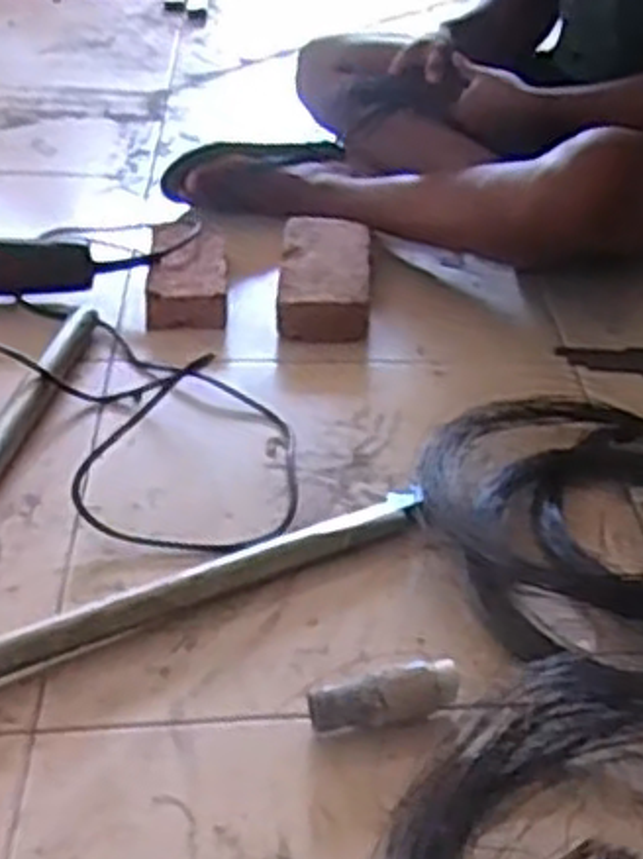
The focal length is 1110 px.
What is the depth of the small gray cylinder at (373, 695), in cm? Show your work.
Endpoints: (308, 713), (459, 682)
Real size ≈ 10.9 cm
Size in the image = sqrt((459 - 308)^2 + (713 - 682)^2) = 154 px
Distance from the camera = focal length * real size / size in the image = 1110 * 10.9 / 154 = 78.6 cm
